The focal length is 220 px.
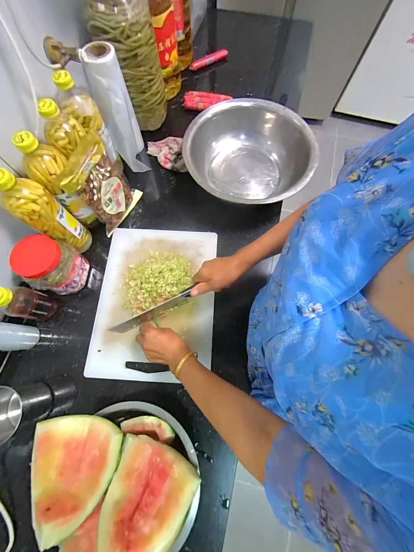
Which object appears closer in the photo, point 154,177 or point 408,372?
point 408,372

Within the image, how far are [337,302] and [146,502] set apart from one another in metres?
0.473

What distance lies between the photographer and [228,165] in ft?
2.372

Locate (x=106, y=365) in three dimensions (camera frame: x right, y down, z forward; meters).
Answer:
(-0.236, 0.209, 0.527)

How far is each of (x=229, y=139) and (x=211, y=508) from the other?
95.6cm

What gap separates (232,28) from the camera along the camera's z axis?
1.121m

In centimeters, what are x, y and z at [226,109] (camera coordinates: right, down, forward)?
(5.8, -50.4, 68.3)

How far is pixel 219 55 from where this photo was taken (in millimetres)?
897

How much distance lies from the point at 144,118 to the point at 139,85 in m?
0.095

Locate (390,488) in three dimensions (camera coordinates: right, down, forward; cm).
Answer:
(10.7, 12.4, 13.1)

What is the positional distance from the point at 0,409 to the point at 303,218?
26.40 inches

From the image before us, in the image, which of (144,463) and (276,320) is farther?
(144,463)

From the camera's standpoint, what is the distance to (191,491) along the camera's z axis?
0.390 metres

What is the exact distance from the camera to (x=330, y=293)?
183 mm

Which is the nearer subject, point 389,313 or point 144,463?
point 389,313

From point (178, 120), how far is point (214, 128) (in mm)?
178

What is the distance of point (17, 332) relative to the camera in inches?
20.23

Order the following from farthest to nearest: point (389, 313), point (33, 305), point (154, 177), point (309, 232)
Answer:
point (154, 177) → point (33, 305) → point (309, 232) → point (389, 313)

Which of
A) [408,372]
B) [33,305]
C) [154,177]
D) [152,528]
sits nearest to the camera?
[408,372]

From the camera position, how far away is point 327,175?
2029mm

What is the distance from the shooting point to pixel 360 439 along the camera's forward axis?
0.459 feet

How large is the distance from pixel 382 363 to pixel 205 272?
0.339m

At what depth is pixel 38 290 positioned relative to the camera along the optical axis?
53.9 centimetres
